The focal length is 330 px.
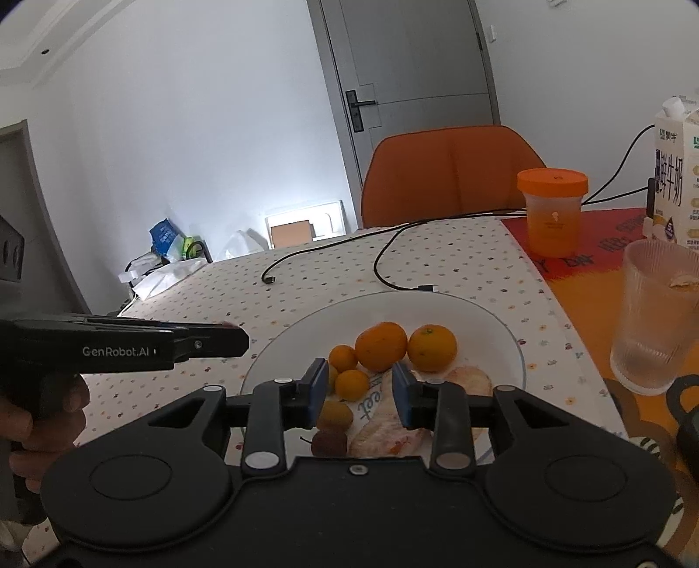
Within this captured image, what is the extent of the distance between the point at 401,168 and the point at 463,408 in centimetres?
72.8

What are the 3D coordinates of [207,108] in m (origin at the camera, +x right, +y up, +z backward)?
(-0.881, 1.046, -1.527)

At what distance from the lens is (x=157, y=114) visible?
60.00 inches

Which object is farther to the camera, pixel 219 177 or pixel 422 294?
pixel 219 177

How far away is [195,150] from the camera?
5.423 feet

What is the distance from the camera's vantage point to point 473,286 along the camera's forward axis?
35.7 cm

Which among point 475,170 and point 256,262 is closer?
point 256,262

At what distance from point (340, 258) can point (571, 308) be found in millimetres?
346

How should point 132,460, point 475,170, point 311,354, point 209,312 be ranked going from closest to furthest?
point 132,460, point 311,354, point 209,312, point 475,170

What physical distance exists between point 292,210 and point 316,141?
1.384 ft

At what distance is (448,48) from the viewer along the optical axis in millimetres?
1316

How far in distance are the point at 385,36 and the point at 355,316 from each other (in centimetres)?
167.7

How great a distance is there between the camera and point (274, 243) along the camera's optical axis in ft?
6.100

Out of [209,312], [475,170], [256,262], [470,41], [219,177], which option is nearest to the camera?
[209,312]

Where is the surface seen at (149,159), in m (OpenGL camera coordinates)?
(-1.356, 0.834, -1.666)

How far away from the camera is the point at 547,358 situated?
0.756ft

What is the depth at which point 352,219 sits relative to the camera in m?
1.821

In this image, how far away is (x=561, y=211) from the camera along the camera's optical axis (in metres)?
0.344

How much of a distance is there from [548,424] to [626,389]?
200 mm

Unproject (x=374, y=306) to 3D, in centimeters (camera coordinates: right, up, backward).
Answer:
(1.4, -1.7, -30.7)

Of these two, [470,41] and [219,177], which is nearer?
[470,41]

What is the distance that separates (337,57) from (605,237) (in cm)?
157.4

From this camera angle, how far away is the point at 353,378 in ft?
0.780
